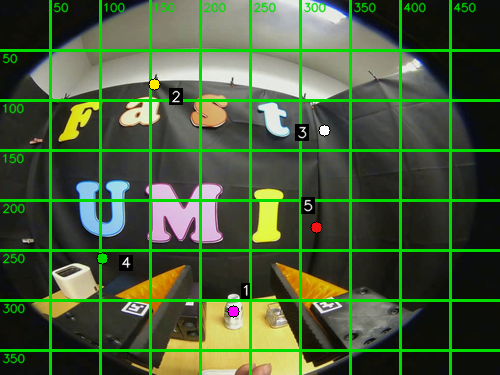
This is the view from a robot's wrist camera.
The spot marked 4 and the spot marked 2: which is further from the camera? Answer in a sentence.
The spot marked 2 is further.

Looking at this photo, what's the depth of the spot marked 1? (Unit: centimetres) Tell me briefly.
Roughly 37.7 cm.

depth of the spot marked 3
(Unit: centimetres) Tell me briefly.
Approximately 105.0 cm.

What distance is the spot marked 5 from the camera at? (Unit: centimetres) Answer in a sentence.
It's about 95.0 cm away.

